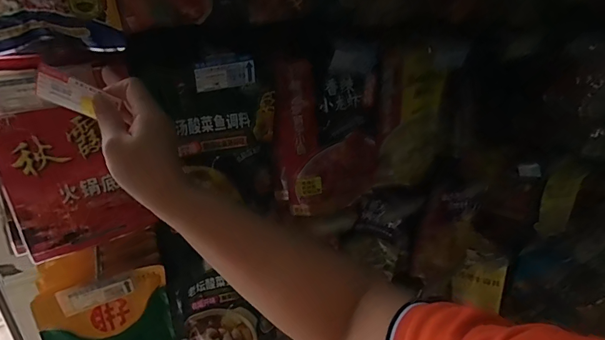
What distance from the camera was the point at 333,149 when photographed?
2.157 feet

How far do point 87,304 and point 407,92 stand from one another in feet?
2.015

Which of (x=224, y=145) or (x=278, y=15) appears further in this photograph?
(x=224, y=145)

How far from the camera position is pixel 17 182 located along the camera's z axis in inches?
19.21

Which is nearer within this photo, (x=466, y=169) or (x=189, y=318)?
(x=189, y=318)

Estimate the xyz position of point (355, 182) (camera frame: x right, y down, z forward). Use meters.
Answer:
(0.097, 0.022, 0.703)

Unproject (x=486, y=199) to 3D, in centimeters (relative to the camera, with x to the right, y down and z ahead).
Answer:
(52.1, 8.4, 109.7)

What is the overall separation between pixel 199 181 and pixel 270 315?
27.0cm

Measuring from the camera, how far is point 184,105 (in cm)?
53.9

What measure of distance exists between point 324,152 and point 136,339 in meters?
0.438

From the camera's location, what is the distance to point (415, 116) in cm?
76.3

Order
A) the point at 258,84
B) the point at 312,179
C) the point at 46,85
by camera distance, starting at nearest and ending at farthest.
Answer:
1. the point at 46,85
2. the point at 258,84
3. the point at 312,179

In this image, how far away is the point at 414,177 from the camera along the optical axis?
761 mm

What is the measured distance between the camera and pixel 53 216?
1.705 ft

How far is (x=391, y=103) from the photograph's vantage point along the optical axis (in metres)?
0.681

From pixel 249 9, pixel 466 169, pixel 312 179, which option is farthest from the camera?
pixel 466 169

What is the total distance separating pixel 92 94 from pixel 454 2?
0.637 m

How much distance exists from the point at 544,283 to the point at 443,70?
1173 mm

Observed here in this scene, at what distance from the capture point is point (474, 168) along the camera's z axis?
998 millimetres

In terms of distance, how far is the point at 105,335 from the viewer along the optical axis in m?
0.600

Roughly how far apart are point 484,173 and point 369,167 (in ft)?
1.439

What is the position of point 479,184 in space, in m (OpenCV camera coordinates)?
(0.474, 0.039, 1.041)
